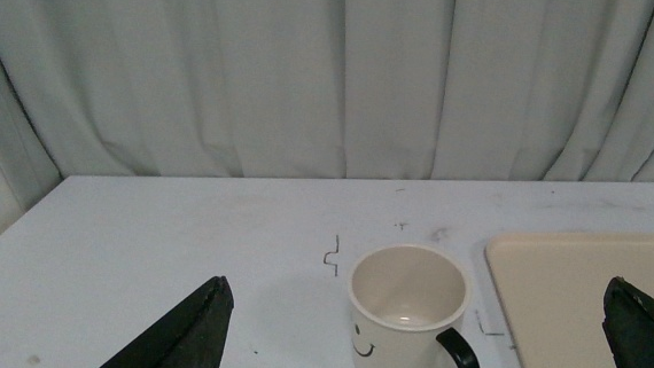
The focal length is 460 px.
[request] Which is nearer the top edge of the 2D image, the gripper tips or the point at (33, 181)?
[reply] The point at (33, 181)
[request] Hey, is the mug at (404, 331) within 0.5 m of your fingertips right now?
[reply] Yes
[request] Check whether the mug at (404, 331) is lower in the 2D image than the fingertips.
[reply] Yes
